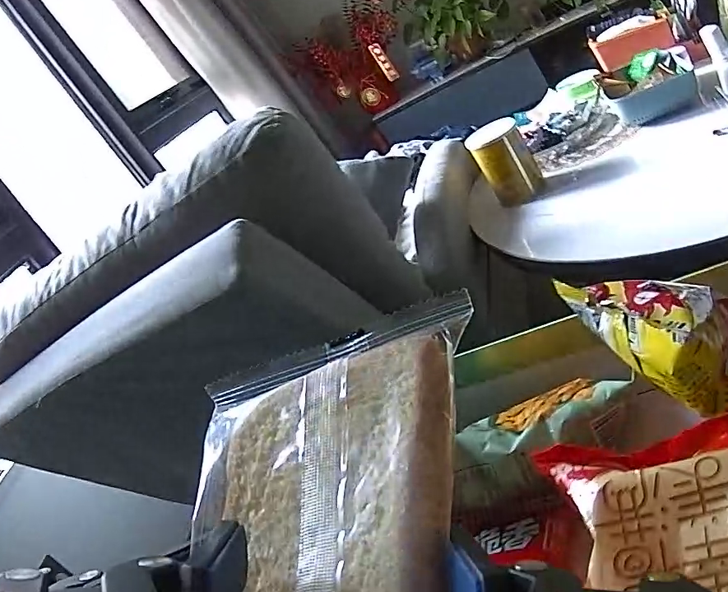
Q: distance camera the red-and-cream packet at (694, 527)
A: 18.0 cm
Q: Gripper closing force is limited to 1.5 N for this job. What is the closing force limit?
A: 1.5 N
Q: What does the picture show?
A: A gripper holds a clear-wrapped slab of bread-like food near a box of snack packets, with a grey sofa and a white table behind.
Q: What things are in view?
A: Snack packets, sofa, round table, canister, plant, window
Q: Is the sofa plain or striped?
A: Plain
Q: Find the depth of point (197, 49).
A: 209.4 cm
